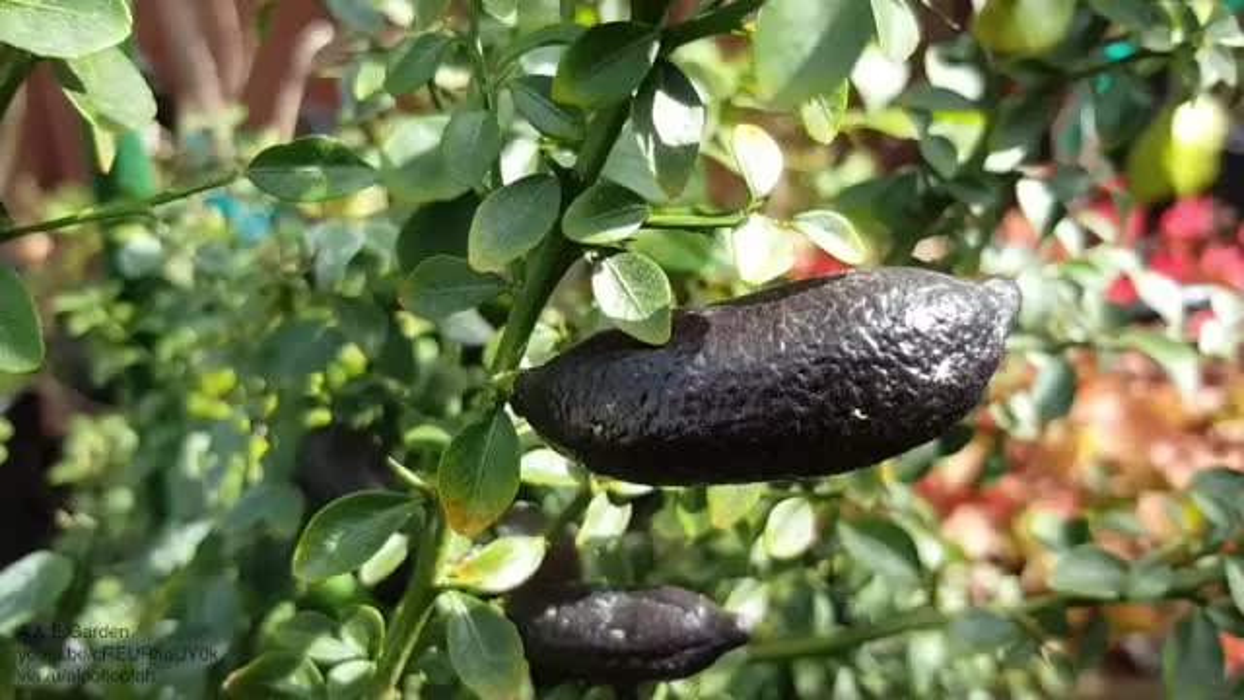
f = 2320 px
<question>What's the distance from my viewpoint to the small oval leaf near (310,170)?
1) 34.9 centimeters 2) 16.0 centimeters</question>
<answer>1) 34.9 centimeters</answer>
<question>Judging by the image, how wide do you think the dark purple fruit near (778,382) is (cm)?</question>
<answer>2.5 centimeters</answer>
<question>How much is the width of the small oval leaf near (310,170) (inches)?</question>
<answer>0.4 inches</answer>
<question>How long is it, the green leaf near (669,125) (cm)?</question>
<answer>1.8 centimeters</answer>
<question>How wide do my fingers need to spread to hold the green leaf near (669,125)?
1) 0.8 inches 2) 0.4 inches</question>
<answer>2) 0.4 inches</answer>
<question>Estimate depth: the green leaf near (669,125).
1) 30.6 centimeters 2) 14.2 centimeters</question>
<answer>1) 30.6 centimeters</answer>
